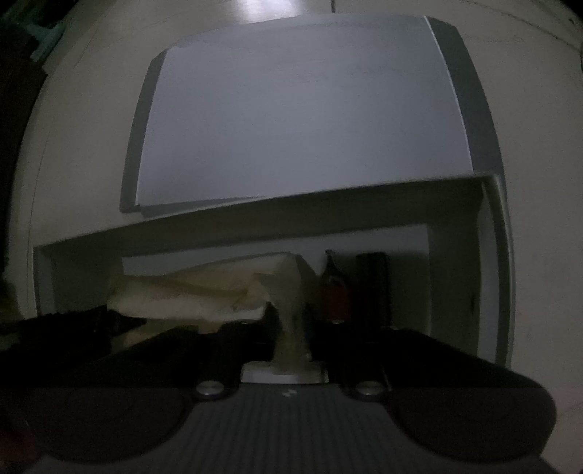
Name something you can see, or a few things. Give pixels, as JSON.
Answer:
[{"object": "bag", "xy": [190, 288]}, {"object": "box", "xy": [255, 208]}]

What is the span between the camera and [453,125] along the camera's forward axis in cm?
21.5

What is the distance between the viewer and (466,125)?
21.1 cm

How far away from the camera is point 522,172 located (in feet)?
0.648

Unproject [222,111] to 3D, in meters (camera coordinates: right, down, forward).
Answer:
(-0.084, -0.157, 0.267)

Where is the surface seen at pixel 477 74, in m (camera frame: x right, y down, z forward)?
(0.197, -0.193, 0.198)

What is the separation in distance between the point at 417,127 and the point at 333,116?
8.4 centimetres

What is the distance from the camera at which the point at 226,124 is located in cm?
26.6

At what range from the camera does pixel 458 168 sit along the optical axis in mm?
217

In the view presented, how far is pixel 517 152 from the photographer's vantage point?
7.75 inches

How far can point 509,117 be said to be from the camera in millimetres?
194

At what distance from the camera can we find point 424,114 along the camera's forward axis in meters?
0.222
